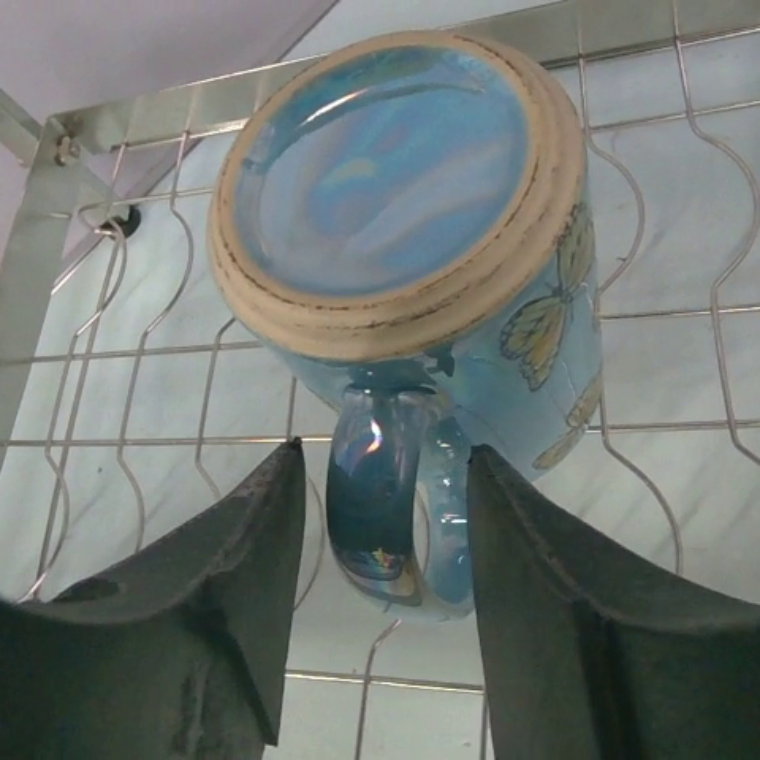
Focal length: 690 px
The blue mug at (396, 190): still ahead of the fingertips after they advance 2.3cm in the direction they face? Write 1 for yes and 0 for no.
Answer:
1
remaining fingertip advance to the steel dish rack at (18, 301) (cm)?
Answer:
Roughly 15cm
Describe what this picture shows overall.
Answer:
A glossy blue mug sits upside down on a metal wire rack, with its base facing up and its handle pointing toward the camera. Two dark gripper fingers reach in from the bottom, on either side of the handle. A pale surface is visible beneath the wires.
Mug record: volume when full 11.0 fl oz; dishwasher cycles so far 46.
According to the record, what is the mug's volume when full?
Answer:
11.0 fl oz
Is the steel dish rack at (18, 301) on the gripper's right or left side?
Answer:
Left
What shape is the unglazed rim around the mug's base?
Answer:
It is a round ring, which looks oval from this angle.
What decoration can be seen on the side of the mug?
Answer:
It has a yellowish butterfly design with dark markings.
